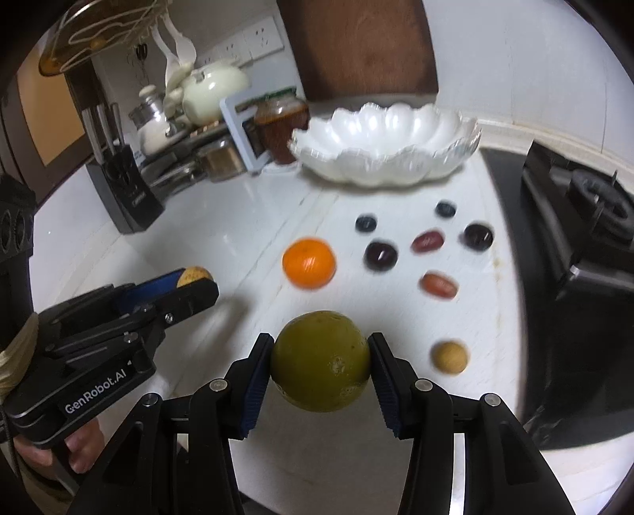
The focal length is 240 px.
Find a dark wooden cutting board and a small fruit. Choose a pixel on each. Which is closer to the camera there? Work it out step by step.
Dark wooden cutting board: pixel (355, 65), depth ≈ 32.4 cm
Small fruit: pixel (309, 263), depth ≈ 19.3 cm
Depths: 19.3 < 32.4
Answer: small fruit
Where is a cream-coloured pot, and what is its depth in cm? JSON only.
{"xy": [218, 79], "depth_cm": 33.4}
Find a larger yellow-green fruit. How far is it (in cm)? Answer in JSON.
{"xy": [320, 356], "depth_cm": 9.1}
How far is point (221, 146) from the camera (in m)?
0.406
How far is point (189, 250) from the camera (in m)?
0.319
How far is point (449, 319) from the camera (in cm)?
15.9
